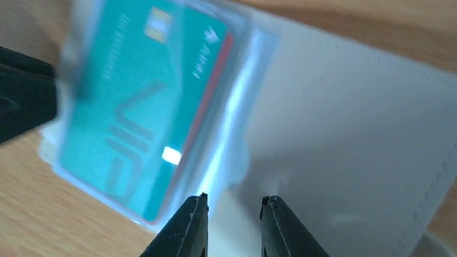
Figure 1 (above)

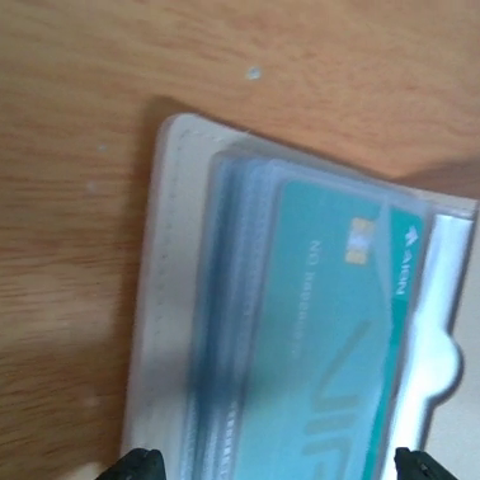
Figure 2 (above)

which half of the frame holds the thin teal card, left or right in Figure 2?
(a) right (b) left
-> a
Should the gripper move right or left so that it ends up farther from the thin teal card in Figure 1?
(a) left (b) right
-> b
